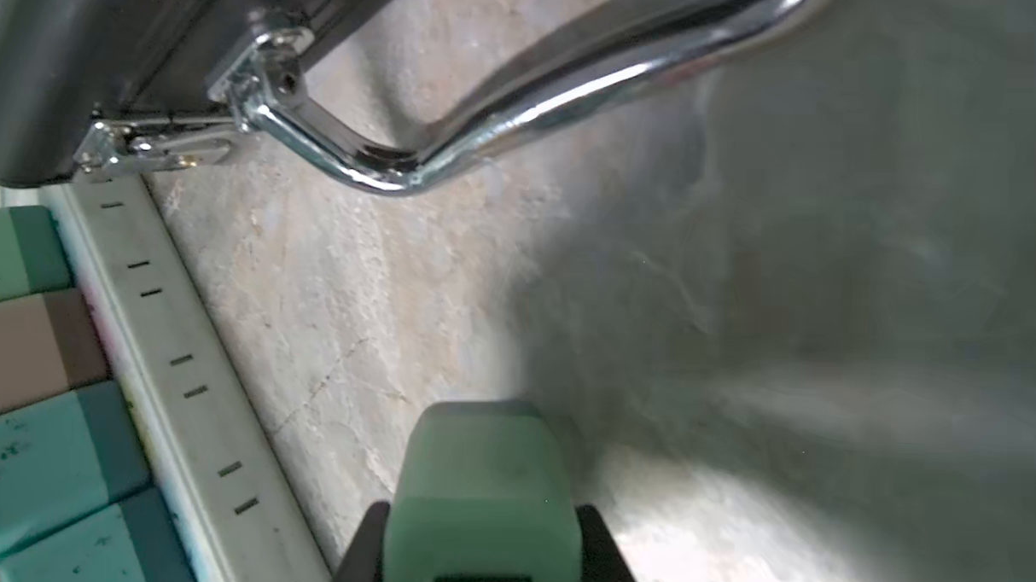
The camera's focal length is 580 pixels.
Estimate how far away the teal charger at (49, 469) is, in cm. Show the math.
Actual size ≈ 4.0 cm
Edges: (27, 406), (69, 523)
Size in the image = √((69 − 27)² + (523 − 406)²) = 124 px
Depth = focal length × actual size / size in the image = 580 × 4.0 / 124 = 18.7 cm
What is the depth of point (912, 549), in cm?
8.2
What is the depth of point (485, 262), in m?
0.13
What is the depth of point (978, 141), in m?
0.07
